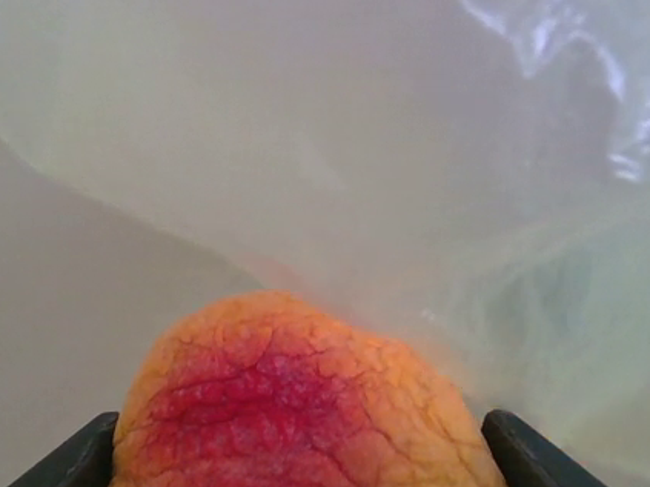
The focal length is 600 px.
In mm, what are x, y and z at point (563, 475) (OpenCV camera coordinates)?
(29, 28, 75)

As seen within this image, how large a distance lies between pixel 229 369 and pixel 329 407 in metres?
0.014

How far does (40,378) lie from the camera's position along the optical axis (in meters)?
0.186

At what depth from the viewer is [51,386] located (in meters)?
0.186

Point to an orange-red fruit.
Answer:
(295, 478)

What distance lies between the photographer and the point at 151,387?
8.2cm

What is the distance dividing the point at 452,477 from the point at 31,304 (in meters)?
0.164

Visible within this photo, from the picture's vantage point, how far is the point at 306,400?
7.8 cm

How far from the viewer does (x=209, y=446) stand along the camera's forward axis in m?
0.075

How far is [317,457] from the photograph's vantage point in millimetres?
74

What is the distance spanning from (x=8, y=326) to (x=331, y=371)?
149 millimetres

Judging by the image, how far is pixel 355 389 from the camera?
0.080 meters

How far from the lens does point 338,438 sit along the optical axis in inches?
2.96

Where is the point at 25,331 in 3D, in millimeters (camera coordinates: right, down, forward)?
(-98, 29, 190)
